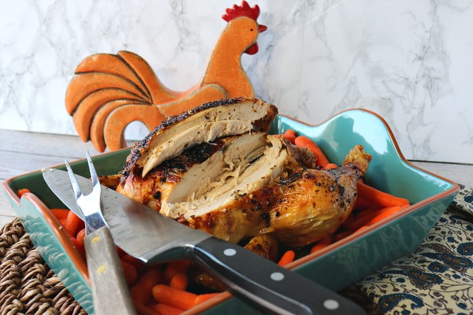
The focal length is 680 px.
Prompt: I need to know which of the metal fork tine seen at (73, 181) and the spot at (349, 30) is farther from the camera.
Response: spot at (349, 30)

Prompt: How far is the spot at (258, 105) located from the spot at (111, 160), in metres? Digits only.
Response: 0.169

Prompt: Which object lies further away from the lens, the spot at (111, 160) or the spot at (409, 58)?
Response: spot at (409, 58)

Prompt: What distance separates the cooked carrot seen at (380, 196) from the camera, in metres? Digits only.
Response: 0.610

